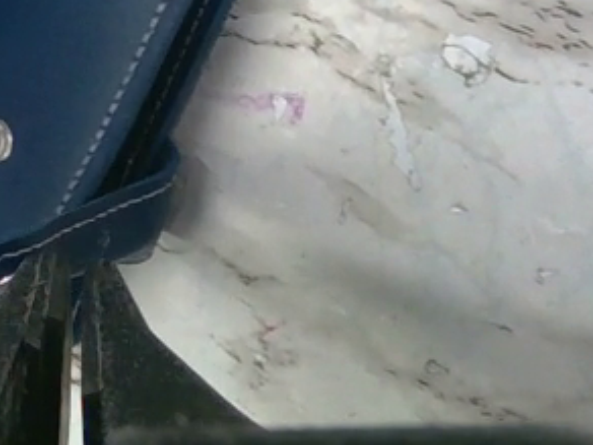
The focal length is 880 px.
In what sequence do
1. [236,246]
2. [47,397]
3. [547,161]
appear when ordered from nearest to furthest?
[47,397] → [547,161] → [236,246]

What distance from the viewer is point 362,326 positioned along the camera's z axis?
174 mm

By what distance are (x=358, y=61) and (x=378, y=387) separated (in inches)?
2.43

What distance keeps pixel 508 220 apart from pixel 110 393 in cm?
8.8

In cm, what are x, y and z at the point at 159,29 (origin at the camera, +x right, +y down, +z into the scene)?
(-2.3, -3.2, 14.6)

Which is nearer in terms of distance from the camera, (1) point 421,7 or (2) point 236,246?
(1) point 421,7

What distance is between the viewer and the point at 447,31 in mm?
150

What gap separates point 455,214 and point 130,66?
0.061m

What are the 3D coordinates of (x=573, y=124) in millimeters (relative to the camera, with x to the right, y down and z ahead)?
(42, -15, 147)

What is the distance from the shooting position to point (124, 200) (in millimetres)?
161

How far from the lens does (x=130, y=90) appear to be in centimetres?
15.1

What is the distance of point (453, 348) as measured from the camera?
0.167m

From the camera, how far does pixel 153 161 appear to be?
0.548 feet

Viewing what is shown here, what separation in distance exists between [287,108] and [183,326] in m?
0.056

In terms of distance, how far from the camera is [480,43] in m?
0.149

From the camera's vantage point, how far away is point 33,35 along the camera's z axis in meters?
0.160

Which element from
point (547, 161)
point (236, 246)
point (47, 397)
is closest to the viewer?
point (47, 397)

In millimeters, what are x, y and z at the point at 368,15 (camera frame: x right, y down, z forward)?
(12, -36, 155)

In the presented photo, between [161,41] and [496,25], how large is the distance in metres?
0.053

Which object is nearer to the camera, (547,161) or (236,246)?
(547,161)

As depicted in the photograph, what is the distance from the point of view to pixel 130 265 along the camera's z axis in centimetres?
19.4

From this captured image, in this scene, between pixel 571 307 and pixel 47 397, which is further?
pixel 571 307
